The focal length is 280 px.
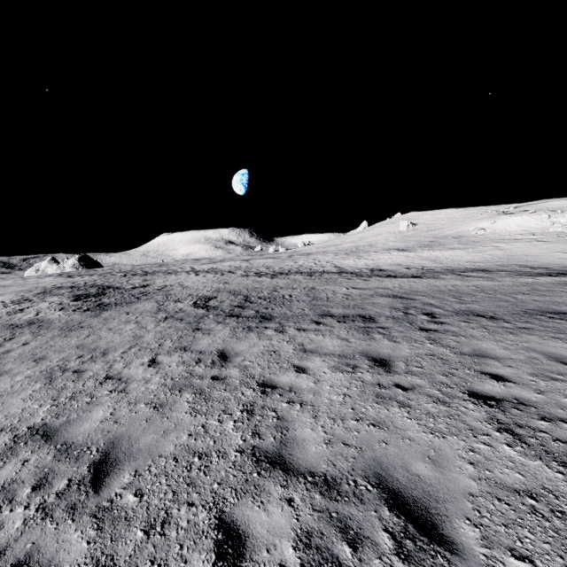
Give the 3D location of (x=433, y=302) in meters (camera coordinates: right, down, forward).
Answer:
(6.81, 0.86, 12.86)

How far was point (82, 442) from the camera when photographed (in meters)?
4.67

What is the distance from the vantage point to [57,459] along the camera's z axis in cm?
431

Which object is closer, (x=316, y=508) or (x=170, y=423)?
(x=316, y=508)

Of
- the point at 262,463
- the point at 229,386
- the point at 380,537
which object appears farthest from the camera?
the point at 229,386

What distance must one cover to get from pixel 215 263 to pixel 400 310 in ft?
176

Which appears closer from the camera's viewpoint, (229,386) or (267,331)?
(229,386)

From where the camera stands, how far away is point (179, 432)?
475 cm

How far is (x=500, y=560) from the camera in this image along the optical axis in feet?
8.46

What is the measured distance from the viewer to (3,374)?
7852 mm

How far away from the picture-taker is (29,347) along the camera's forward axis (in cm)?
1016

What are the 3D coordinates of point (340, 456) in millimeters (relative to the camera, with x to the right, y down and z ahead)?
(800, 2425, 3969)

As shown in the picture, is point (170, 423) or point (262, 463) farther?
point (170, 423)

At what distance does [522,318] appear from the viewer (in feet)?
31.7

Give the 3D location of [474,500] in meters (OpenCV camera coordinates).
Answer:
(2.14, 2.43, 3.18)

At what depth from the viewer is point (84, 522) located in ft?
10.6

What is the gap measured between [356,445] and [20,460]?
5118mm

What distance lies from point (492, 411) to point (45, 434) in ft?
25.2

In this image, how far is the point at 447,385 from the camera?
223 inches

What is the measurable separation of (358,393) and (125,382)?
5429mm

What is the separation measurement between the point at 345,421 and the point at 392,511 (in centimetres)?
166

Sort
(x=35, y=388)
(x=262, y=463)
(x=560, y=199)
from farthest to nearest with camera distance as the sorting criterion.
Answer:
(x=560, y=199)
(x=35, y=388)
(x=262, y=463)

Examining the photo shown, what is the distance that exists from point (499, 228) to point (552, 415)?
153 ft
